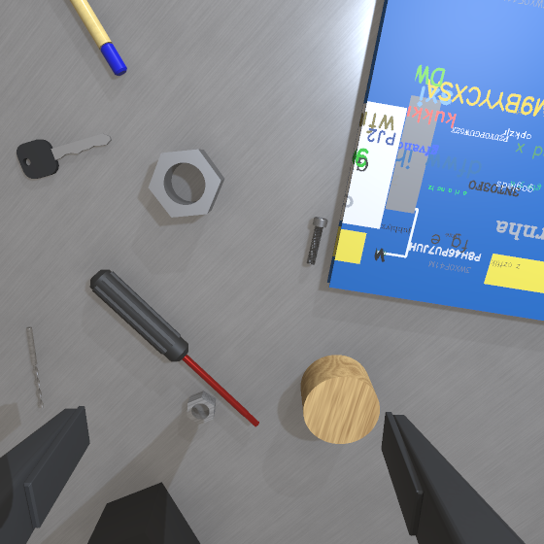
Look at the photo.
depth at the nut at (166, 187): 8.7 inches.
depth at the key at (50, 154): 8.9 inches.
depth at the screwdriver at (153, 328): 9.5 inches.
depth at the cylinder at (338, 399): 9.3 inches.
